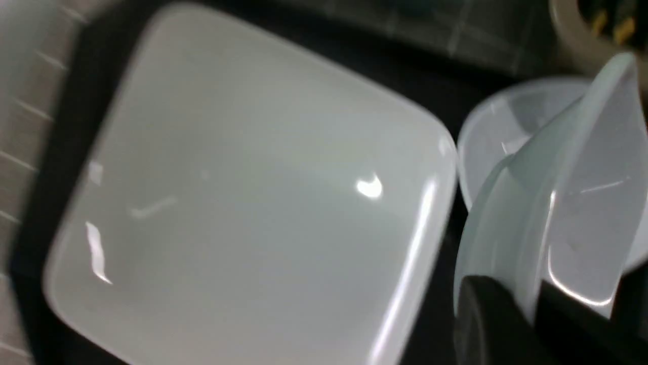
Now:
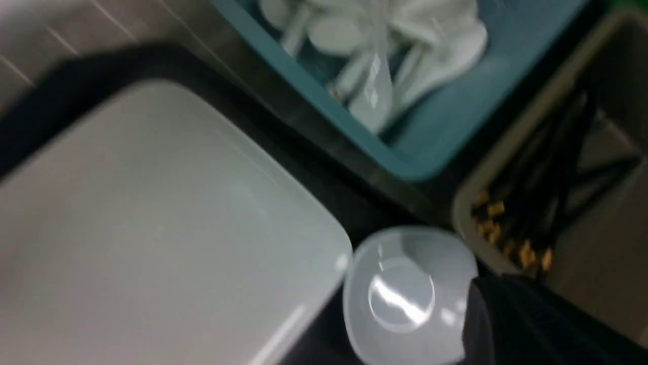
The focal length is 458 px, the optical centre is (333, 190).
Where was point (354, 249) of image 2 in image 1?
[456, 137]
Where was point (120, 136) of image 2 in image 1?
[179, 88]
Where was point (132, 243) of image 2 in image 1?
[217, 189]
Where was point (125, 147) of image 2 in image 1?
[186, 98]
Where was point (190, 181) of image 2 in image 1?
[256, 113]
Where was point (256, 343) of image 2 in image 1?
[376, 265]
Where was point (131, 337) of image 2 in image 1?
[242, 285]
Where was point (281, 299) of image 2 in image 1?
[389, 210]
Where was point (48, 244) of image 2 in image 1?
[141, 210]
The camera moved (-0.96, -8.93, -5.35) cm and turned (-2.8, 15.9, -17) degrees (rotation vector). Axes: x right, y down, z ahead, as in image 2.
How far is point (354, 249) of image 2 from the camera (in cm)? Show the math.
In image 1: (456, 137)
Lens distortion: small
Corrected for the turn = (456, 137) rotated by (2.8, -15.9, 17) degrees = (341, 136)
Parallax in y = 136 - 249 = -113 px
Pixels from centre = 136 - 190 = -54 px
Depth = (focal length × move down - pixels from centre × move ahead) / parallax = (458 × (-8.93) - (-54) × (-5.35)) / (-113) = (-4089.94 - 288.9) / (-113) = -4378.84 / (-113) = 38.8 cm
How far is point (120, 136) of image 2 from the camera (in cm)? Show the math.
In image 1: (179, 88)
Lens distortion: small
Corrected for the turn = (179, 88) rotated by (2.8, -15.9, 17) degrees = (66, -19)
Parallax in y = -19 - 136 = -155 px
Pixels from centre = -19 - 190 = -209 px
Depth = (focal length × move down - pixels from centre × move ahead) / parallax = (458 × (-8.93) - (-209) × (-5.35)) / (-155) = (-4089.94 - 1118.15) / (-155) = -5208.09 / (-155) = 33.6 cm
